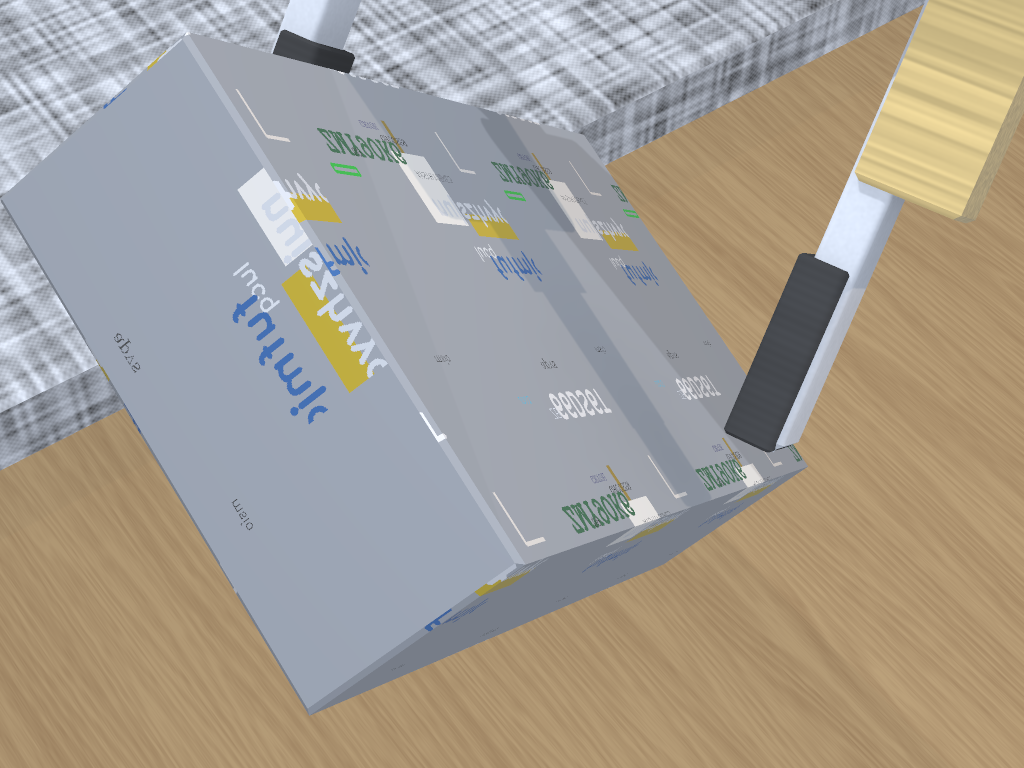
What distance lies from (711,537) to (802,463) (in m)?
0.93

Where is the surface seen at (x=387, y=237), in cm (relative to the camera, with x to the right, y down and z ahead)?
(-1.7, -2.1, 26.0)

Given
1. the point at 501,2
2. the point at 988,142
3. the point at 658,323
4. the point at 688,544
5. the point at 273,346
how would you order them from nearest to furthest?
1. the point at 273,346
2. the point at 988,142
3. the point at 658,323
4. the point at 688,544
5. the point at 501,2

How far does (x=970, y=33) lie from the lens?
0.28 meters

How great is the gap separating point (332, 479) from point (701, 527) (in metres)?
0.13

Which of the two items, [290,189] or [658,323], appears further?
[658,323]

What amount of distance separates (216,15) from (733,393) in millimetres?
379

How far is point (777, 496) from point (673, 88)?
2.257 feet

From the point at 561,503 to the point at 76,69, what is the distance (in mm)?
457

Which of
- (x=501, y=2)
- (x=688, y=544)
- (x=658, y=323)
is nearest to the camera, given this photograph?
(x=658, y=323)

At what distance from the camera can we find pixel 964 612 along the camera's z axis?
1257 mm

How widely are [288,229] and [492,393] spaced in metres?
0.04

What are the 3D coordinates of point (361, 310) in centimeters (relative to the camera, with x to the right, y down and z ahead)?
(-1.9, -0.9, 23.7)

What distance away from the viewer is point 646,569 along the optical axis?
370 millimetres

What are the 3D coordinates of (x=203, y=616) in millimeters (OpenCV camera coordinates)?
(-207, 156, 1242)

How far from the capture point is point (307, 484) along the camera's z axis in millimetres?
241

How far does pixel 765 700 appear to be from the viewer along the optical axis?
1210mm

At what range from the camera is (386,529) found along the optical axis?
0.776 feet

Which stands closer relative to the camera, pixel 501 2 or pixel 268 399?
pixel 268 399

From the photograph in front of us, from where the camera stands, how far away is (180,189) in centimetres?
24.6

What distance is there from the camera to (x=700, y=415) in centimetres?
33.4

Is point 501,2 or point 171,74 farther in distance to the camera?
point 501,2

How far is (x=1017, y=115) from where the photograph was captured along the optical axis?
28.4 cm
